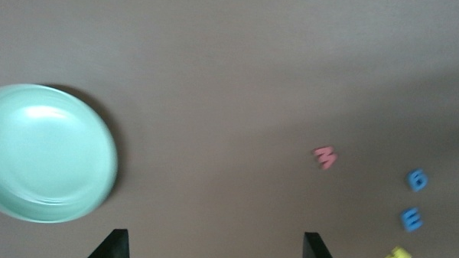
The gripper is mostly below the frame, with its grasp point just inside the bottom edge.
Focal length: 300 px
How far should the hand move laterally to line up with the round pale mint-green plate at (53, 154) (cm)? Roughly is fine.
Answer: For the round pale mint-green plate at (53, 154): 25 cm left.
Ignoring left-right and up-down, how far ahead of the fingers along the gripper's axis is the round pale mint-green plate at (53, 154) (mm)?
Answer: About 262 mm, forward only.
